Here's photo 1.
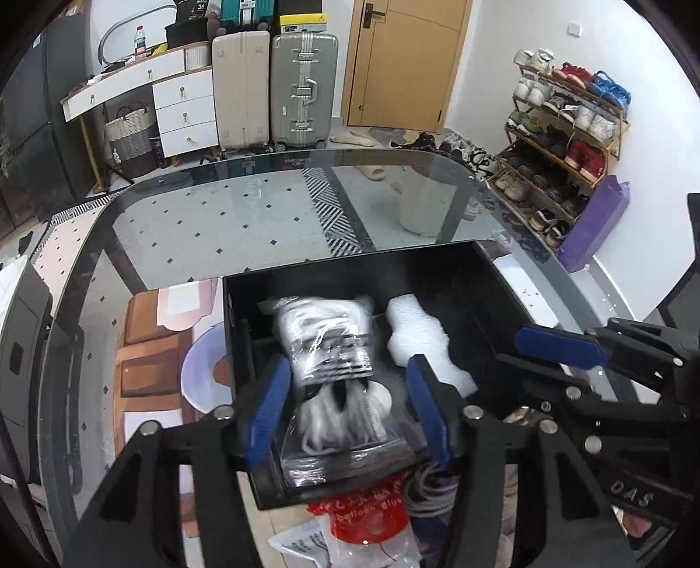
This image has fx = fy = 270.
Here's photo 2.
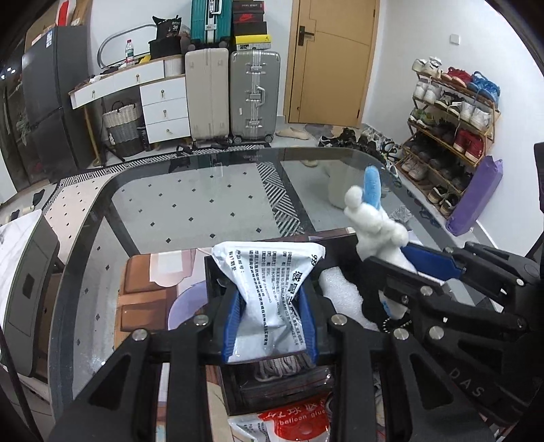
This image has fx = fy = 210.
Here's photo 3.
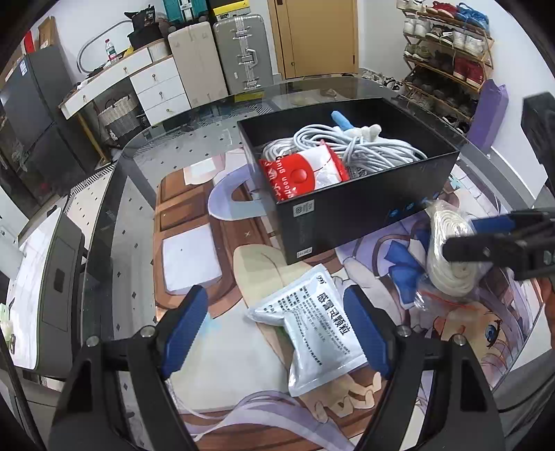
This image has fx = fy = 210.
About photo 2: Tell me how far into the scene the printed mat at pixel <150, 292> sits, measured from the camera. That's 20.1 centimetres.
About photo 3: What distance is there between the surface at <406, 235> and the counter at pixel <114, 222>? About 38.7 centimetres.
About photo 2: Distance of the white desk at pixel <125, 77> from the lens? I'd say 89.2 centimetres.
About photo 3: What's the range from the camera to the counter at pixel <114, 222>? The camera is 26.5 centimetres from the counter at pixel <114, 222>.
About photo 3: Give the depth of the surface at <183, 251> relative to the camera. 19.1 centimetres or so.
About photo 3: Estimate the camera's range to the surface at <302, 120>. Close to 19.7 centimetres.
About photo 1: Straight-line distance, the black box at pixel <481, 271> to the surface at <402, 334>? The distance is about 7.4 centimetres.
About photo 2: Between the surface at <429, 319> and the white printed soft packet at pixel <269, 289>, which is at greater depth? I'd go with the white printed soft packet at pixel <269, 289>.
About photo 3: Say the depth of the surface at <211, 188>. It's about 23.7 centimetres away.
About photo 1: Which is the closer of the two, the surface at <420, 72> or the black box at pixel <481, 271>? The black box at pixel <481, 271>.
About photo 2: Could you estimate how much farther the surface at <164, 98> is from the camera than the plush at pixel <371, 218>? The surface at <164, 98> sits 101.3 centimetres further back.
